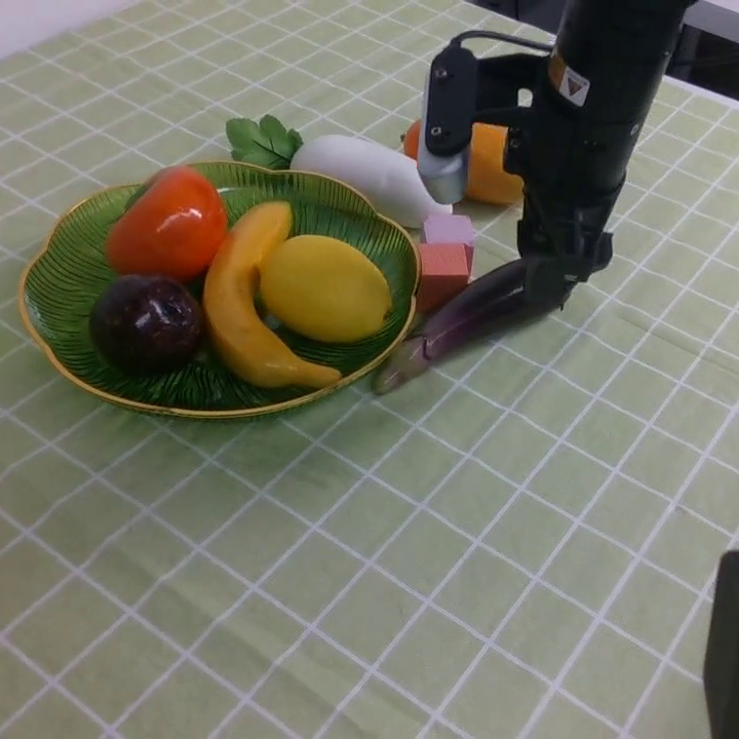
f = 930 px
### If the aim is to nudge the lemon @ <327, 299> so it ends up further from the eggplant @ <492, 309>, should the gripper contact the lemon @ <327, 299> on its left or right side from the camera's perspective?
right

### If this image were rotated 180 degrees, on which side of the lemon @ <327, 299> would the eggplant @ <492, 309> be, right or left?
left

